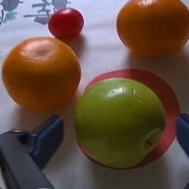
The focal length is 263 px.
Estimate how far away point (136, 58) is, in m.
0.224
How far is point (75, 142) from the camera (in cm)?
17.5
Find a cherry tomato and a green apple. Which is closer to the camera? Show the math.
Cherry tomato: at (65, 23), depth ≈ 23.2 cm
Green apple: at (119, 123), depth ≈ 12.5 cm
Compare the depths: 12.5 < 23.2
Closer: green apple
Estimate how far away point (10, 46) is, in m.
0.244
